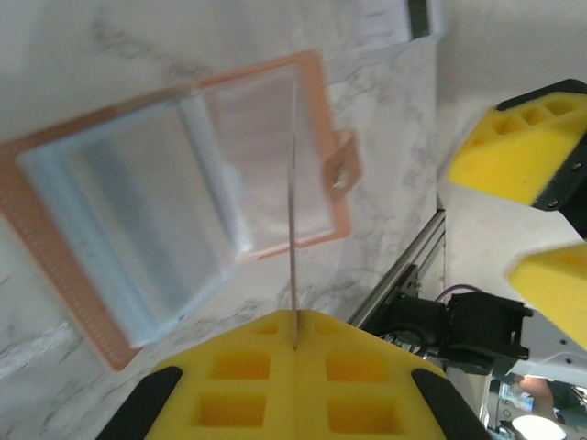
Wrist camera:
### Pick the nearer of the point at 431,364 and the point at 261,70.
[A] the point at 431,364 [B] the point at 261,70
[A]

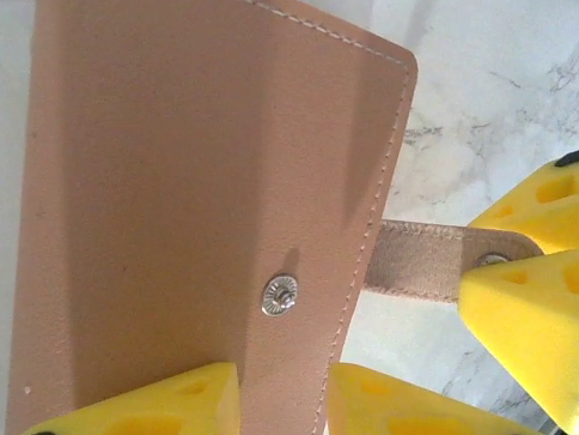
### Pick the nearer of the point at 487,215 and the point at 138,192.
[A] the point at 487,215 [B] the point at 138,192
[B]

